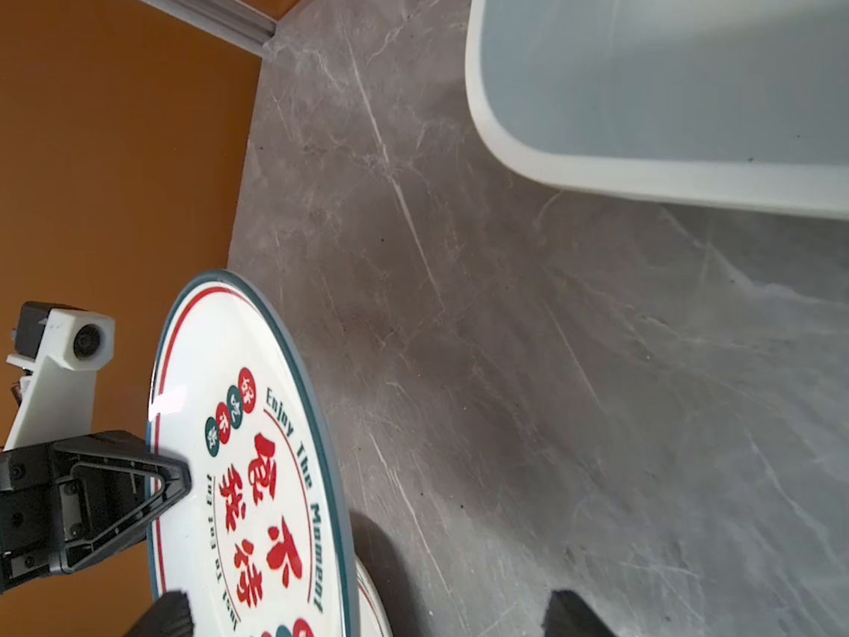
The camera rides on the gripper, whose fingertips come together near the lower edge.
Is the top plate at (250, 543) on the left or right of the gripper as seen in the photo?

Left

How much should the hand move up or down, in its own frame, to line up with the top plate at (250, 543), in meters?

Down 0.081 m

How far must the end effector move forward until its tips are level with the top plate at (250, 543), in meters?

0.088 m

